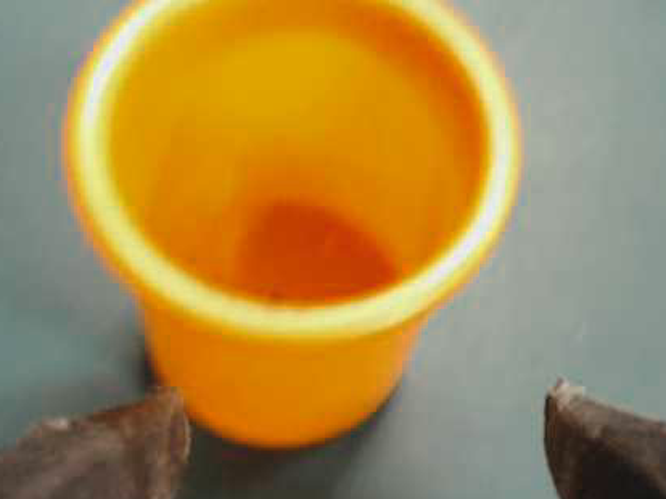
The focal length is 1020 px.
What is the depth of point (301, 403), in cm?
15.4
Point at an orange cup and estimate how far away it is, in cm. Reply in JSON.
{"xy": [291, 169], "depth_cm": 17.7}
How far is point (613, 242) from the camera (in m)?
0.202
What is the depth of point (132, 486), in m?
0.140
